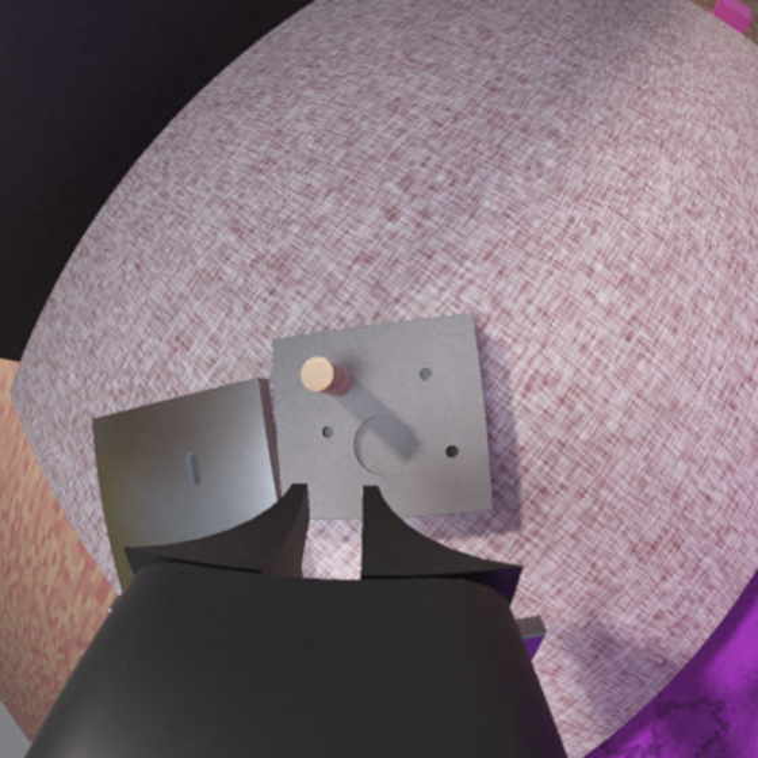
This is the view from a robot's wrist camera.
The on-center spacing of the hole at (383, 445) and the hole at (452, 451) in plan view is 4.0 centimeters.
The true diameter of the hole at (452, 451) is 0.8 centimeters.
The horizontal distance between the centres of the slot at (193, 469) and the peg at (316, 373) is 12.9 centimeters.
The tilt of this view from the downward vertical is 13 degrees.
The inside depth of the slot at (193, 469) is 0.7 centimeters.
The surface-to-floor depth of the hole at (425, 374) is 0.4 centimeters.
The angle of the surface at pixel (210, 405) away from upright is 90 degrees.
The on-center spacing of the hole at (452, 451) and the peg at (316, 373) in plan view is 7.8 centimeters.
